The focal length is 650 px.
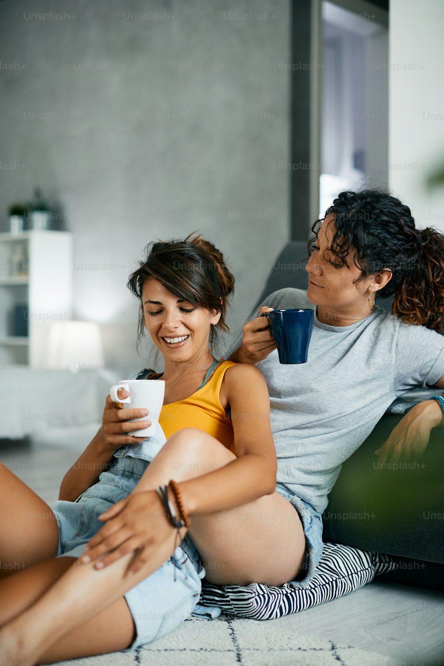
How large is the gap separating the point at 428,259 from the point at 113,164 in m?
3.76

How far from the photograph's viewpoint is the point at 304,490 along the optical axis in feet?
5.01

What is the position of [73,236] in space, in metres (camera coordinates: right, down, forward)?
(-1.22, -0.80, 5.39)

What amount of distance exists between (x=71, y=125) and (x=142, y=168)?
105cm

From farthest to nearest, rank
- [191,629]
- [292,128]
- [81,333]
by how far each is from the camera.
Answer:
[81,333], [292,128], [191,629]

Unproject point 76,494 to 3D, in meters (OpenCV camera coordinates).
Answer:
(-0.34, 0.37, 1.51)

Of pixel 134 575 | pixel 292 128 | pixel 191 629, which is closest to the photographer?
pixel 134 575

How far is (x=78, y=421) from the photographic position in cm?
450

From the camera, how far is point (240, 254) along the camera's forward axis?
13.3ft

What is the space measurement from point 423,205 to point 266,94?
1598mm

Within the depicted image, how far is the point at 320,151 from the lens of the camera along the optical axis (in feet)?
12.5

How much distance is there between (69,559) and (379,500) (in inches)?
29.4

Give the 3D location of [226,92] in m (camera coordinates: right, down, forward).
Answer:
(0.03, -1.52, 4.14)

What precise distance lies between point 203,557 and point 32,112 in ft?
17.2

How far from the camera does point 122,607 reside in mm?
1181

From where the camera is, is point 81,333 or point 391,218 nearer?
point 391,218

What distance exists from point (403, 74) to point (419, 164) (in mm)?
398

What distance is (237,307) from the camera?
13.1 feet

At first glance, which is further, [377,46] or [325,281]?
[377,46]

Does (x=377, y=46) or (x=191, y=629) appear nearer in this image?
(x=191, y=629)

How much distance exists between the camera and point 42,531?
1.30m

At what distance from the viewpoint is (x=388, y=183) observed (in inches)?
133

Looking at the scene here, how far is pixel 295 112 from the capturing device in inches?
152
